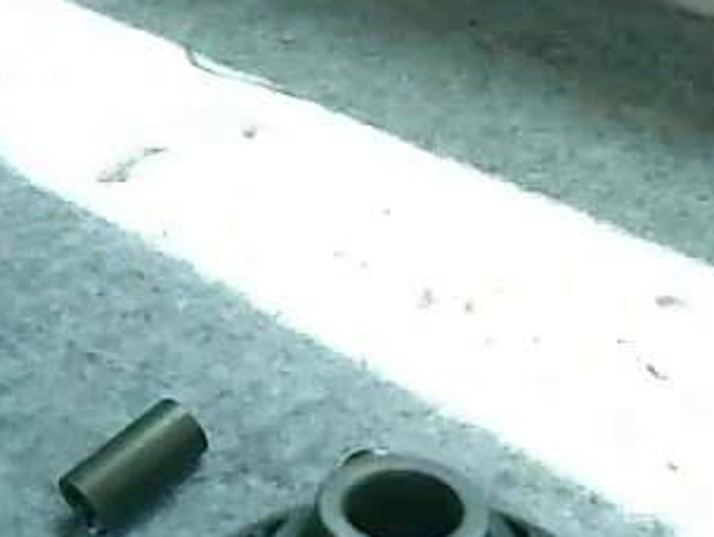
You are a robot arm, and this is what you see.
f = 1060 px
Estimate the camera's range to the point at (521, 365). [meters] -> Close to 0.309 meters.
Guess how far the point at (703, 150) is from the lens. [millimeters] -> About 387 millimeters.
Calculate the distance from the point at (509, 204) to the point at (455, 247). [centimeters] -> Around 3.0 centimeters.
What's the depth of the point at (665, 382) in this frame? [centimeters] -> Roughly 30.4 centimeters.
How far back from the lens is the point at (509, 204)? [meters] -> That's 0.363 meters.
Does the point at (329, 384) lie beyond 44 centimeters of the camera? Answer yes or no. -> no
